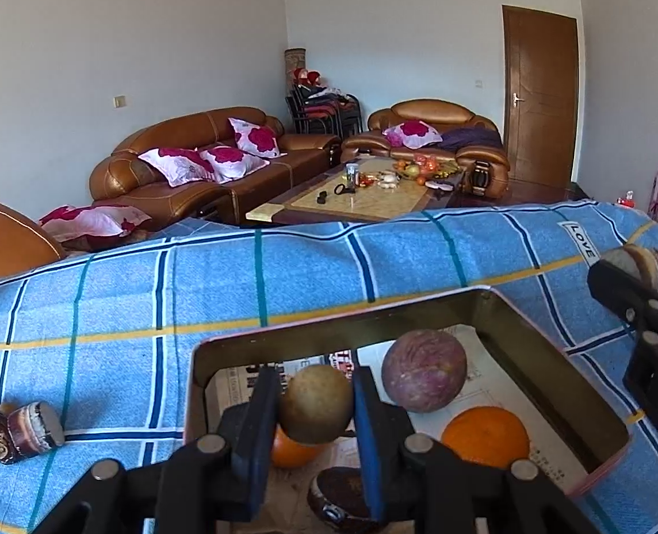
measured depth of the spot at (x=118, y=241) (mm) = 1168
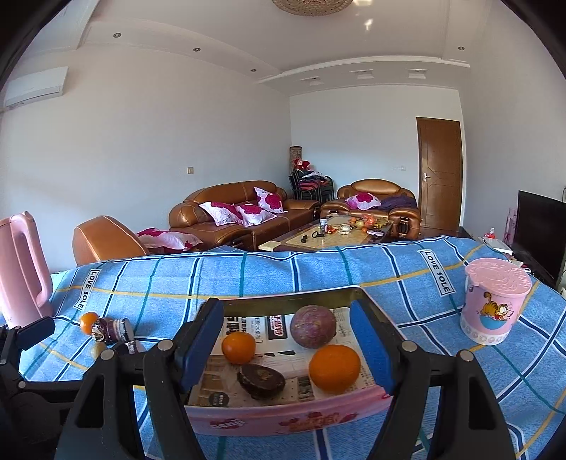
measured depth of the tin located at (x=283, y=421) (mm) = 117
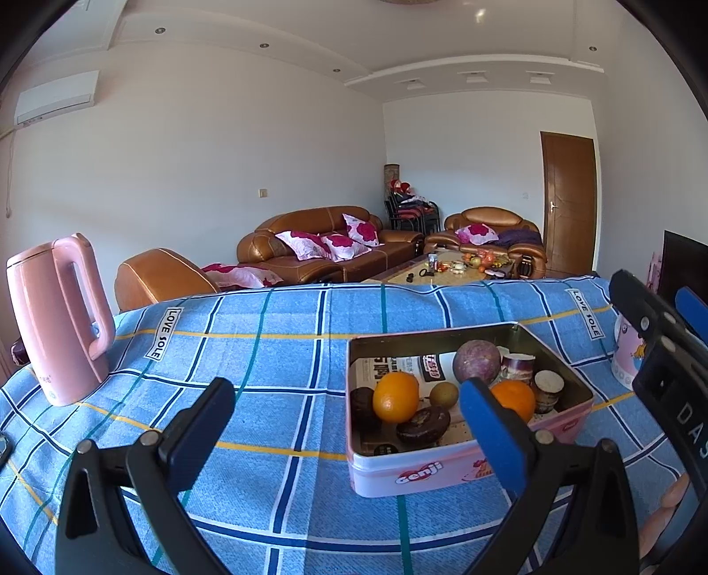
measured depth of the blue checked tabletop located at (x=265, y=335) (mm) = 334
